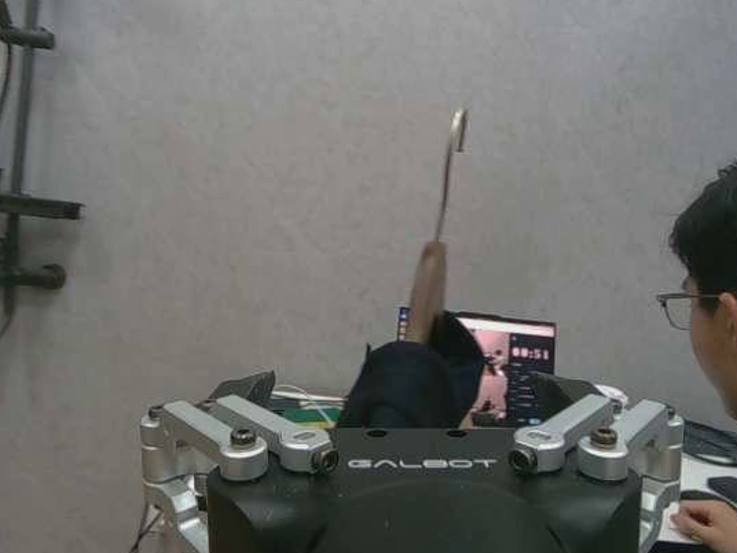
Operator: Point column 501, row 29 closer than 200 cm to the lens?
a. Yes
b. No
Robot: a
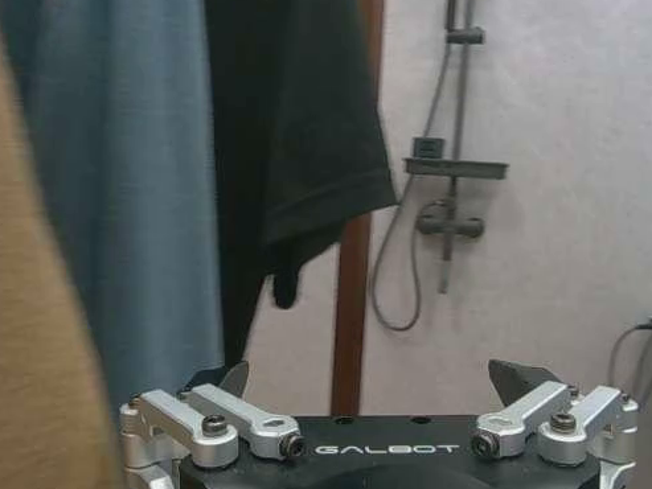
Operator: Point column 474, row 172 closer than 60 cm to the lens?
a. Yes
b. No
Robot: b
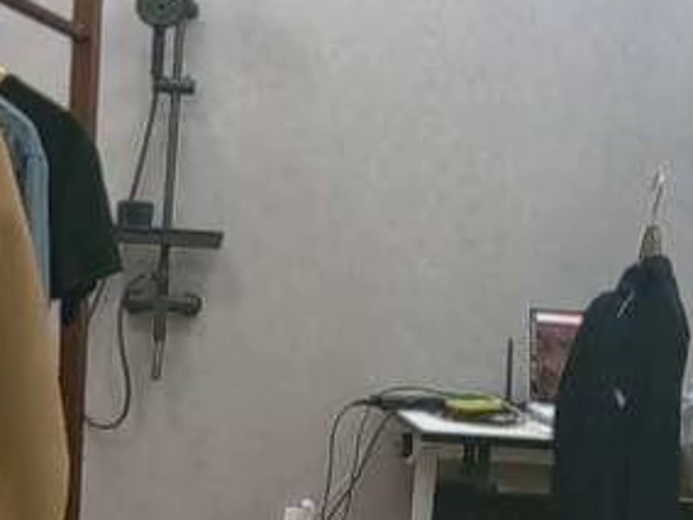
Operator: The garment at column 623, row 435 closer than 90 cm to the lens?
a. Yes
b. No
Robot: b
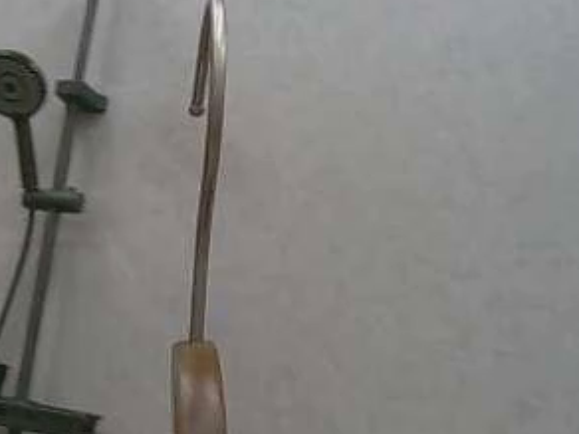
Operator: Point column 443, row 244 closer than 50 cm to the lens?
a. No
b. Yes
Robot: a
